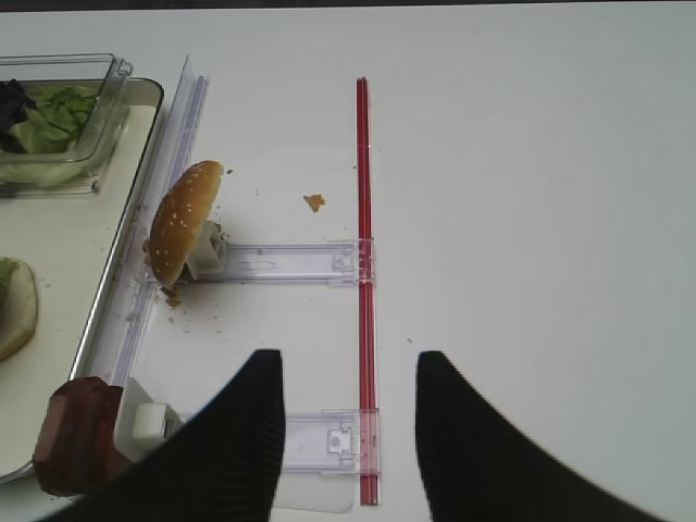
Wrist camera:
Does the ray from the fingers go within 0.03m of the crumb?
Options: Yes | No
No
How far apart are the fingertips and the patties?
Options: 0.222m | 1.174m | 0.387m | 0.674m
0.222m
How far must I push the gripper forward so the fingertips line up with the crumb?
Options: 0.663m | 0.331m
0.331m
